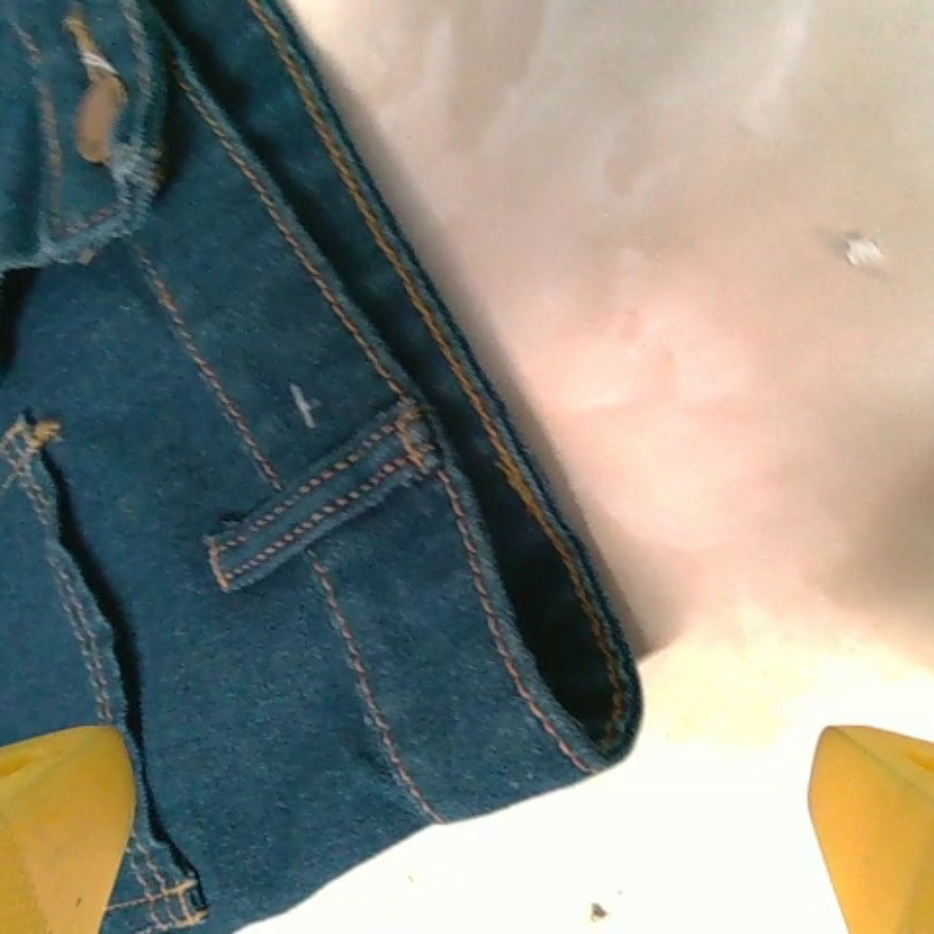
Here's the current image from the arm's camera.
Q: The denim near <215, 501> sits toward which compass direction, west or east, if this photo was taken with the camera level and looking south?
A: east
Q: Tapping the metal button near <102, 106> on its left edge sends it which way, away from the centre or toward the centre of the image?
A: toward the centre
